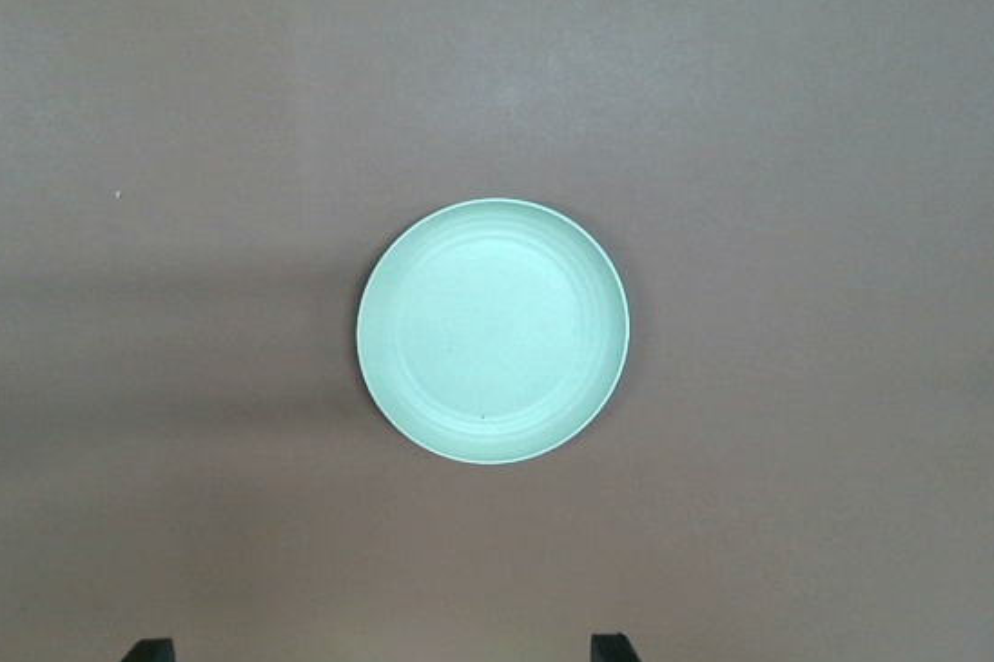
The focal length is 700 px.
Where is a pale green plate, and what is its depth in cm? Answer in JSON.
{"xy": [492, 316], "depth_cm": 59.4}
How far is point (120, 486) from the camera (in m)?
0.65
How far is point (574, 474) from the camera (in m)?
0.64
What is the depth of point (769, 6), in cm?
52.1
